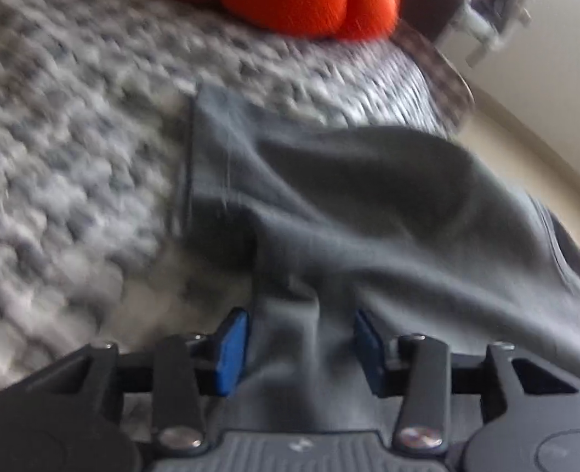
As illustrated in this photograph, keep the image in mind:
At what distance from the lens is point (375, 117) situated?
1.167 ft

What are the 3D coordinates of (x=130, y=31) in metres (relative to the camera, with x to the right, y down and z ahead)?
(-0.131, -0.165, 0.285)

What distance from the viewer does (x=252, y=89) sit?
288 millimetres

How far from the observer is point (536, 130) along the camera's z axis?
190.6cm

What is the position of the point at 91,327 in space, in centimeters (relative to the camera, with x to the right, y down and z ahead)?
(-7.8, 3.6, 14.5)

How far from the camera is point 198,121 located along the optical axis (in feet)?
0.741

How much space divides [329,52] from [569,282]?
33.0 centimetres

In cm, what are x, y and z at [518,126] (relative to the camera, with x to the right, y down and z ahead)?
(124.7, -58.8, 193.1)

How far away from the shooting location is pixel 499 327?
0.196m

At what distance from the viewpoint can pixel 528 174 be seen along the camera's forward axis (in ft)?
5.523

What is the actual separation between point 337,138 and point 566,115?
7.232 feet

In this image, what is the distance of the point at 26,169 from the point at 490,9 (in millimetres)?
1535

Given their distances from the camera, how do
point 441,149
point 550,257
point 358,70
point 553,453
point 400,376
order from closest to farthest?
point 553,453, point 400,376, point 441,149, point 550,257, point 358,70

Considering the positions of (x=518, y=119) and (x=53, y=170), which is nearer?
(x=53, y=170)

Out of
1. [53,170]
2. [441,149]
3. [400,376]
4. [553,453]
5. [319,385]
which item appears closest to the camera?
[553,453]

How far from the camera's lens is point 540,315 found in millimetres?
232

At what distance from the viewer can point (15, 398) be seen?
0.064 meters

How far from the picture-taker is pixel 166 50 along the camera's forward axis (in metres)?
0.284

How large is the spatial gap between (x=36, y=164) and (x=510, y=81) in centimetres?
222.9

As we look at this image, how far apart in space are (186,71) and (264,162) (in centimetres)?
12.0

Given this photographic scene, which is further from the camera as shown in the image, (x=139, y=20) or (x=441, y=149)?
(x=139, y=20)

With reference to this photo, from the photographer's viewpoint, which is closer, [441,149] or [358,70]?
[441,149]

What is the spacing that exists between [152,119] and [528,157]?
2130mm
